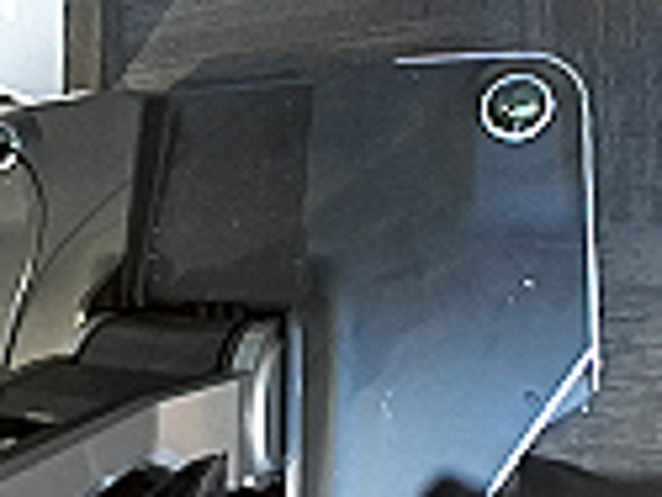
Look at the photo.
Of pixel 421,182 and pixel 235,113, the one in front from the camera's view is pixel 421,182.
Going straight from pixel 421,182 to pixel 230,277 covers 21.1cm.
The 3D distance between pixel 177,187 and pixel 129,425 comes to 32.8cm.
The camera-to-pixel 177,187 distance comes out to 51.0cm.
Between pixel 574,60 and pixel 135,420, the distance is 70.4cm.
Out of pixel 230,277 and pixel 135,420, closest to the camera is pixel 135,420.
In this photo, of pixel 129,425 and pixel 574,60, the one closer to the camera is pixel 129,425.
